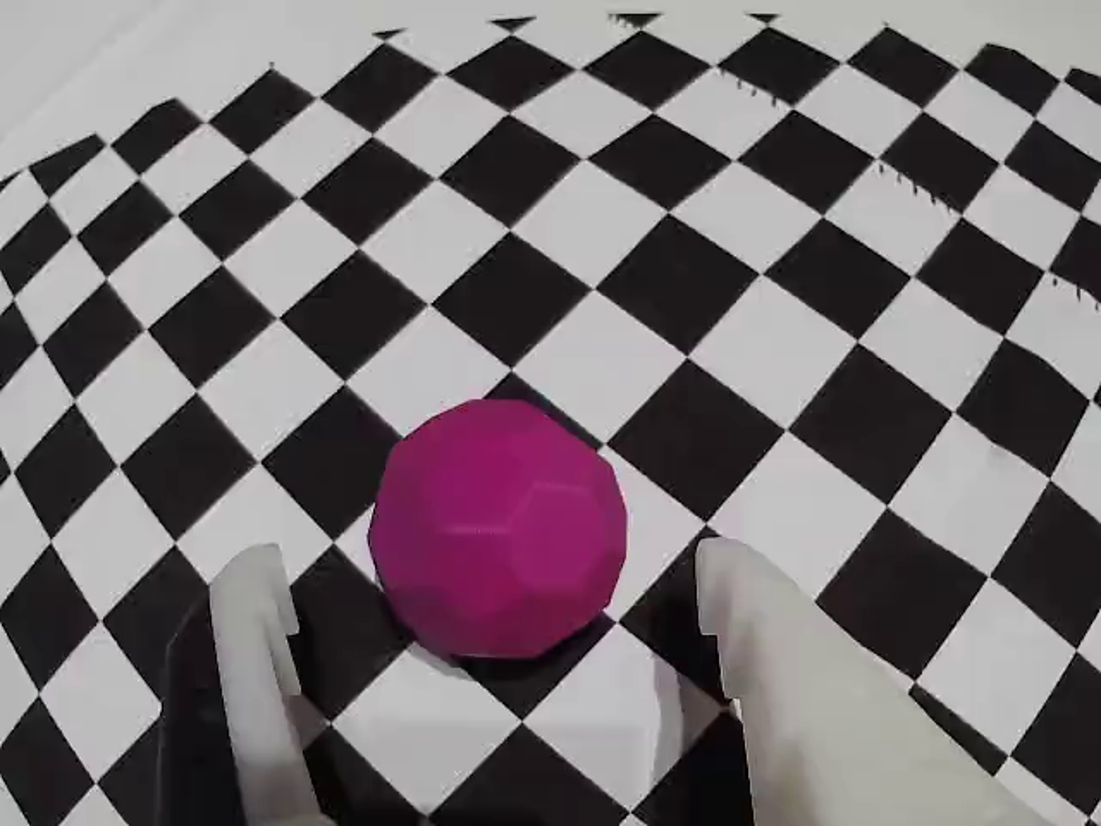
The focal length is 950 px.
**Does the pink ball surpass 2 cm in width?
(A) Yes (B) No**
A

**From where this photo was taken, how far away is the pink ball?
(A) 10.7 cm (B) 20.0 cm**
A

